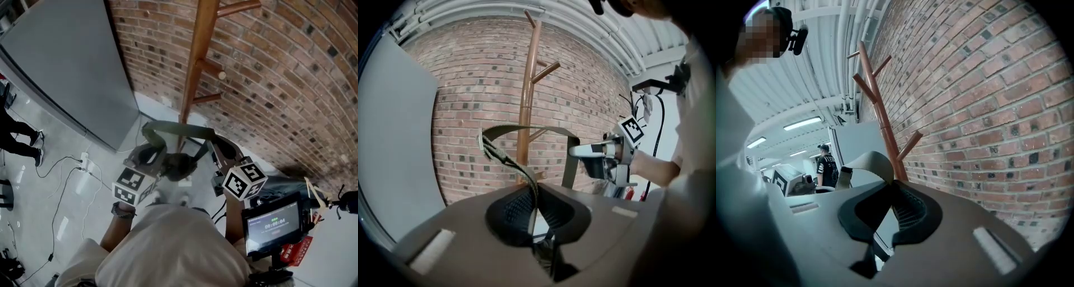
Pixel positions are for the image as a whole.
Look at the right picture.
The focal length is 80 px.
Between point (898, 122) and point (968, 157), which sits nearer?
point (968, 157)

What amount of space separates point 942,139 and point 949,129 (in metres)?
0.07

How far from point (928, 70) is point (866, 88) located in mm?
394

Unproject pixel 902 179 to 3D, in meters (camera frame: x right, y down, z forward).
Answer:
(0.020, 0.100, 0.207)

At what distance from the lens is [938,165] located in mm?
497

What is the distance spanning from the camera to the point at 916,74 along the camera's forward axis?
1.414 feet

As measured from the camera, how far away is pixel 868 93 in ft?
0.64

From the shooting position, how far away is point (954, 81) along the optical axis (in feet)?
0.92

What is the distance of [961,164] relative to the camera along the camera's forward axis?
35.5 cm

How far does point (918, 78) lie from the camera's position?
0.43 meters

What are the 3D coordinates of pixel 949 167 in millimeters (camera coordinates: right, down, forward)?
(317, 154, 426)

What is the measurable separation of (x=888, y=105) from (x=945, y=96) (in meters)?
0.61

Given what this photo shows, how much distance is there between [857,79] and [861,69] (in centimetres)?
155.5

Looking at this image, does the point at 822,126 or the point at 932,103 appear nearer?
the point at 932,103

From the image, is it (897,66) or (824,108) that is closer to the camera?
(897,66)

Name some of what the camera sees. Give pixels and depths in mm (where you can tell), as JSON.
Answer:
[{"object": "rack", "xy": [881, 114], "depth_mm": 219}, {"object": "strap", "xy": [866, 166]}]

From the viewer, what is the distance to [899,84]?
58.8 centimetres

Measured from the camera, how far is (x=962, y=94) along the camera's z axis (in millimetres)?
271
